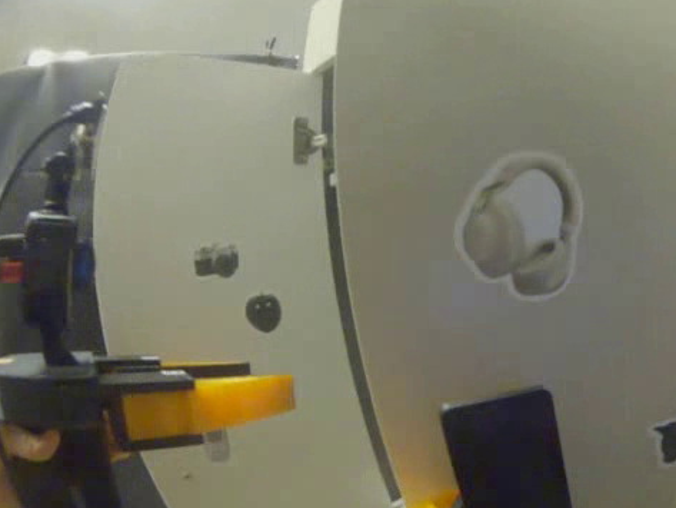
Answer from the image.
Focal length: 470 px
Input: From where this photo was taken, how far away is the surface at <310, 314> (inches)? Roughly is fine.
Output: 19 inches
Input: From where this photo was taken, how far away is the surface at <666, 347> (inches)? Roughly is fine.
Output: 5 inches
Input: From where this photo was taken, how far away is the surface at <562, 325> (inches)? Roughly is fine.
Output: 5 inches
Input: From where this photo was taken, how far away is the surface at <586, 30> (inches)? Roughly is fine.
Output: 5 inches
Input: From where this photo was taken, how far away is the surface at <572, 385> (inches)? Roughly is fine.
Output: 5 inches
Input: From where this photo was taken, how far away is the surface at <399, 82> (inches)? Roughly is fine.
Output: 6 inches
